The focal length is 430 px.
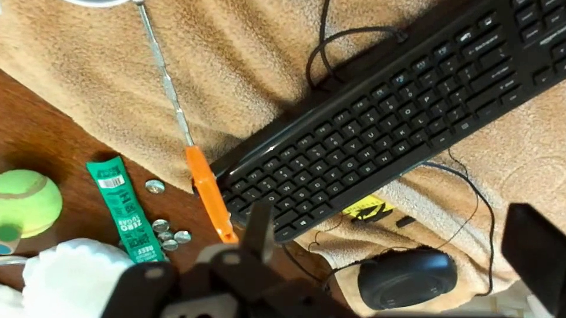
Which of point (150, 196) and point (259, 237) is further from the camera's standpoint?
point (150, 196)

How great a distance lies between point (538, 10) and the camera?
32.4cm

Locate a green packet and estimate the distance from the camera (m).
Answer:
(130, 216), 0.461 m

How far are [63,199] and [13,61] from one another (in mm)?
166

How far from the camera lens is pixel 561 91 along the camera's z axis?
40.8 cm

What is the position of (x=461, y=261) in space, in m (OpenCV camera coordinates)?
(0.244, 0.141, 0.574)

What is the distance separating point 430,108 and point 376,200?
0.439 feet

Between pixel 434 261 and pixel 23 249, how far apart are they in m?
0.501

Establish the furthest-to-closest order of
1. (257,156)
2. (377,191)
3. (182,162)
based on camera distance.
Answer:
(377,191) → (182,162) → (257,156)

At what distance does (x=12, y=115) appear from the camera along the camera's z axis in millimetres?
384

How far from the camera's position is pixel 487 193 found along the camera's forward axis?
0.505m

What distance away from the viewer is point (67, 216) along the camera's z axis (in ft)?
1.572

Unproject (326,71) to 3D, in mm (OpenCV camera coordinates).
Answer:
(37, -74, 368)

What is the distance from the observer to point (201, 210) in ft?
1.617

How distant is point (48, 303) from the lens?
49.3 centimetres

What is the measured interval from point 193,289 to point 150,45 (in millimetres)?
263

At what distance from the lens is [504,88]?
1.214ft

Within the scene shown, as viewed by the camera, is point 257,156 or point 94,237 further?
point 94,237
